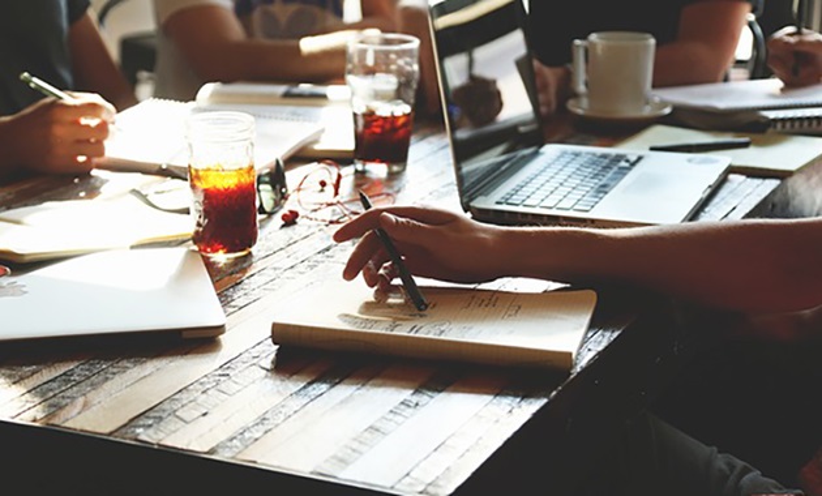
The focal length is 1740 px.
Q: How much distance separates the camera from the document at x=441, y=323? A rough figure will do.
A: 5 feet
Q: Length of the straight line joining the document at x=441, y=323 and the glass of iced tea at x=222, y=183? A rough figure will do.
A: 1 foot
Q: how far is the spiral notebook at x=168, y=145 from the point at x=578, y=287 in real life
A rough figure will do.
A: 2 feet
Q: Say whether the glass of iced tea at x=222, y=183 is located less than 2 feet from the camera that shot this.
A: nope
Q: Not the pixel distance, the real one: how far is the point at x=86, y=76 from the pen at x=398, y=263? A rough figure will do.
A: 4 feet
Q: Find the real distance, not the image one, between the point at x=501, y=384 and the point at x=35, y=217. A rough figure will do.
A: 2 feet
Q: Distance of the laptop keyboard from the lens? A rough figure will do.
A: 6 feet
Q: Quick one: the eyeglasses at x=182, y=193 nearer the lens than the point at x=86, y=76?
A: yep
